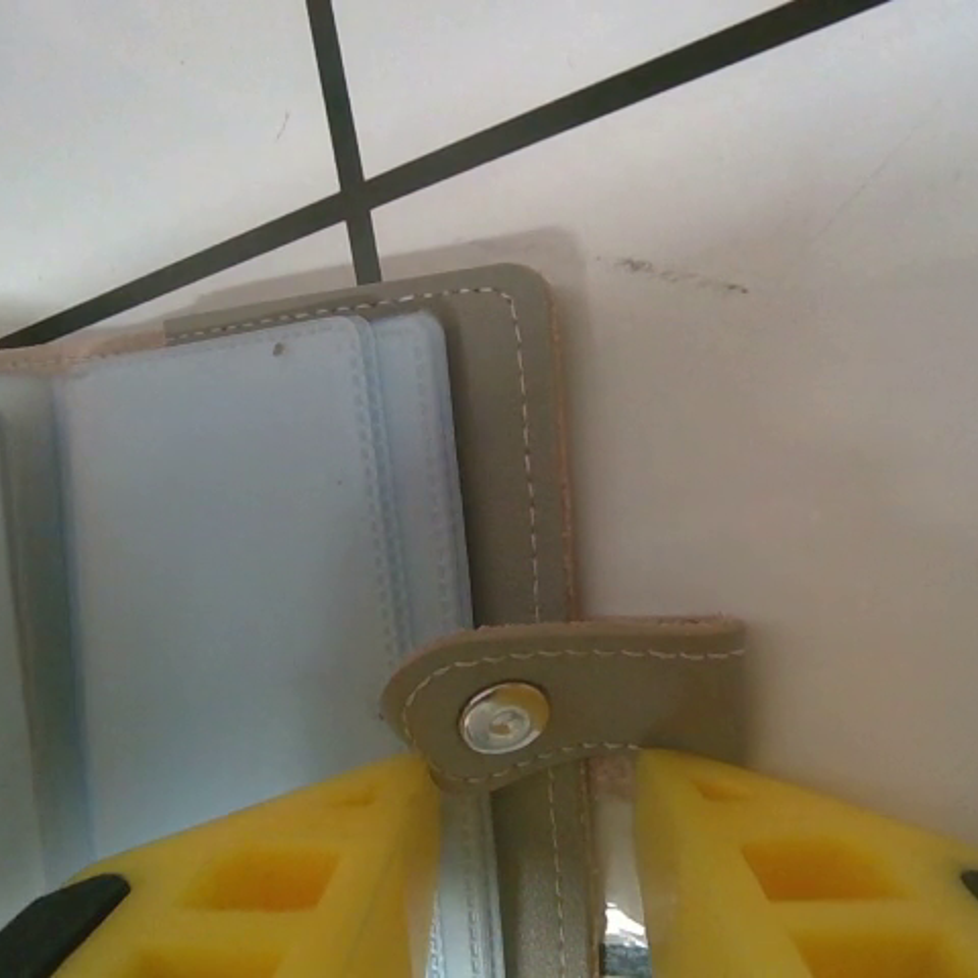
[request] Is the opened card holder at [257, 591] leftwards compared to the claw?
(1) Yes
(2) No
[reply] 1
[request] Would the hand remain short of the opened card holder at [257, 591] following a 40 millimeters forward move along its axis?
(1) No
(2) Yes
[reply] 1
